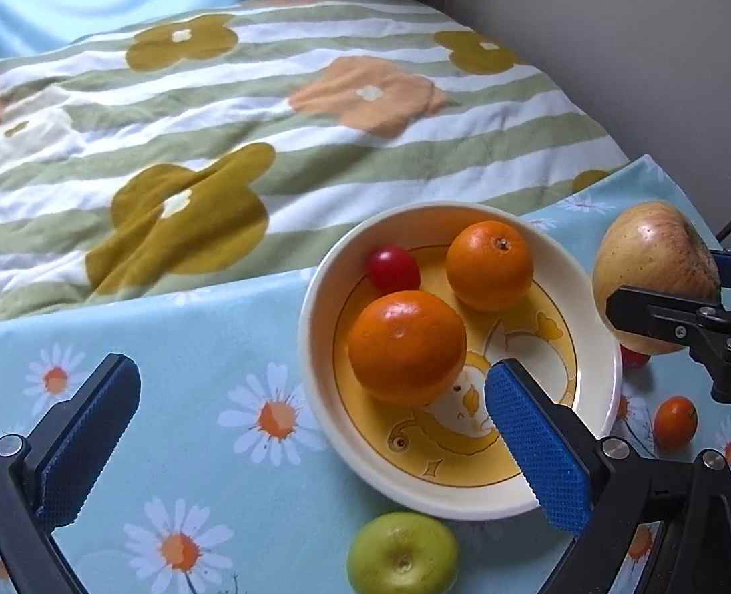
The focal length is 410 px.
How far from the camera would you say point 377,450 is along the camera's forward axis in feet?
0.691

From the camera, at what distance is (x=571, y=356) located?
254 millimetres

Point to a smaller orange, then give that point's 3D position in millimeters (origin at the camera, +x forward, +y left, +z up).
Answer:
(490, 265), at (235, -74, 17)

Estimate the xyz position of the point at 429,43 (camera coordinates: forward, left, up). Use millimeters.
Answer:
(853, -173, 605)

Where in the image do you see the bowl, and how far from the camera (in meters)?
(324, 340), 0.228 meters

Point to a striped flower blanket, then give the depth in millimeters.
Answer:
[183,153], 570 millimeters

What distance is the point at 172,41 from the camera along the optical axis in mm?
713

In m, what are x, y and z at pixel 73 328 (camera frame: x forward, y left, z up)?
(0.224, 0.192, -0.028)

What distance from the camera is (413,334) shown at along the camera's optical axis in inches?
7.73

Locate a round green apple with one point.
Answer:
[400,560]

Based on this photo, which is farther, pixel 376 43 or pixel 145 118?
pixel 376 43

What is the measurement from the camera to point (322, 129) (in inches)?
23.80

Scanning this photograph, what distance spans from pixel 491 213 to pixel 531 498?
0.609 ft

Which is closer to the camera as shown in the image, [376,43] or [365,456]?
[365,456]

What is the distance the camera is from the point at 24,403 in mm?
190

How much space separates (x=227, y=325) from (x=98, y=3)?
1.314 meters

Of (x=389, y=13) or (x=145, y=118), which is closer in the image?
(x=145, y=118)

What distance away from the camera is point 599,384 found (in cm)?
22.7

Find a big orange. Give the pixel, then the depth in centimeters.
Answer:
[408,348], 19.4 centimeters

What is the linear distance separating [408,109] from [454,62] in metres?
0.272

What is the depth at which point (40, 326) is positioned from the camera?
0.218m

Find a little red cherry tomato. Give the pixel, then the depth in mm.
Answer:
(393, 267), 248 mm

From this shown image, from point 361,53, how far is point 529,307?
73.7 cm
